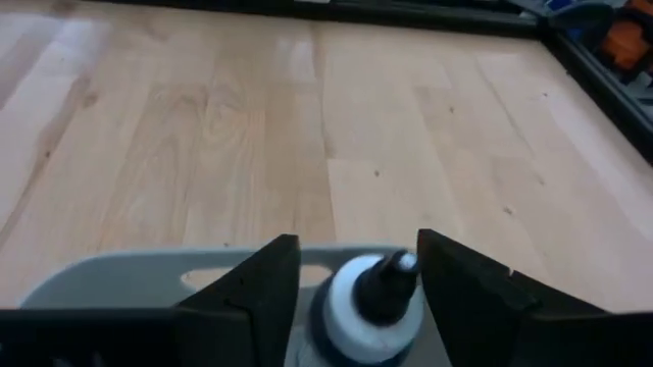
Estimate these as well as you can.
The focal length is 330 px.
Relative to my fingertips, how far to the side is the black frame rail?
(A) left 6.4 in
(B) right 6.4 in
B
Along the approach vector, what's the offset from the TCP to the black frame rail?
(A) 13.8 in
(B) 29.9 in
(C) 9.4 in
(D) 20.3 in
A
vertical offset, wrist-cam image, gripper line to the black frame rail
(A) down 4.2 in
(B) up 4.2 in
B
